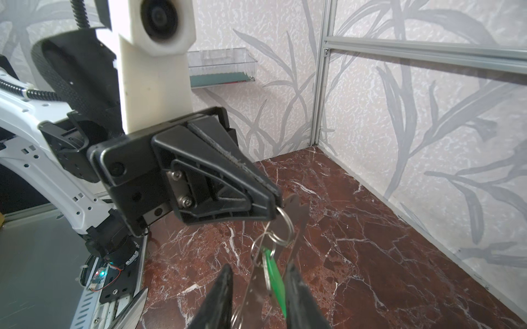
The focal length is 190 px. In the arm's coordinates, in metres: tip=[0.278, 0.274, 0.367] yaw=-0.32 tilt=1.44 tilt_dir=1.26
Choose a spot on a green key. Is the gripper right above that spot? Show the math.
Green key: pixel (280, 292)
Going straight down, the gripper lands at: (254, 271)
Offset right in the picture ≈ 0.012 m
Offset up in the picture ≈ -0.012 m
Picture right, in the arm's axes = (cos(yaw), sin(yaw)) = (cos(-0.32), sin(-0.32)) = (0.949, -0.315)
Picture up, in the arm's axes = (-sin(yaw), cos(yaw)) = (0.315, 0.949)
Move = offset right * picture right + offset up * picture up = 0.012 * (0.949, -0.315) + (-0.012) * (0.315, 0.949) = (0.008, -0.015) m
New position = tip + move = (0.278, 0.274) + (0.008, -0.015) = (0.286, 0.259) m
Length of the move = sqrt(0.008^2 + (-0.015)^2) = 0.017 m
Lined up (within 0.02 m)? 0.017 < 0.02, so yes
